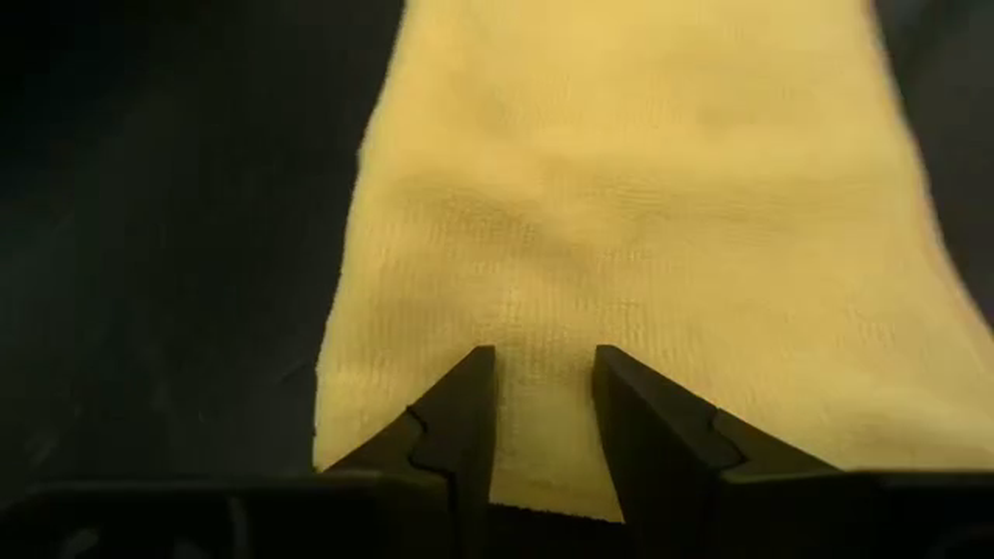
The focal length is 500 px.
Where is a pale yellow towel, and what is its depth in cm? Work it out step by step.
Position in the image: (640, 188)
Edge pixels: (345, 259), (945, 259)
Apparent size = 945 − 345 = 600 px
Actual size ≈ 14.6 cm
Depth = focal length × actual size / apparent size = 500 × 14.6 / 600 = 12.2 cm
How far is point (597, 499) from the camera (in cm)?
10.2
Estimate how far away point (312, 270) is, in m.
0.11
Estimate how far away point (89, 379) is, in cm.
10.1
